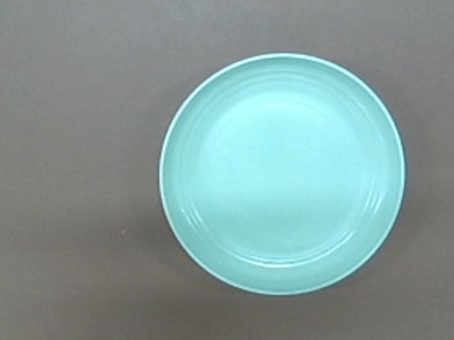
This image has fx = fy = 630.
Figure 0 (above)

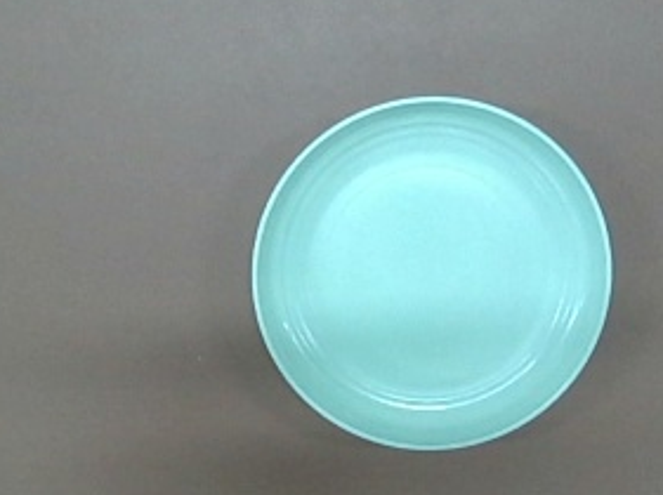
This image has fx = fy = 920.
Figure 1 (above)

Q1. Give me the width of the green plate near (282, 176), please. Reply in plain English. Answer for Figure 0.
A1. The green plate near (282, 176) has a width of 19.7 cm.

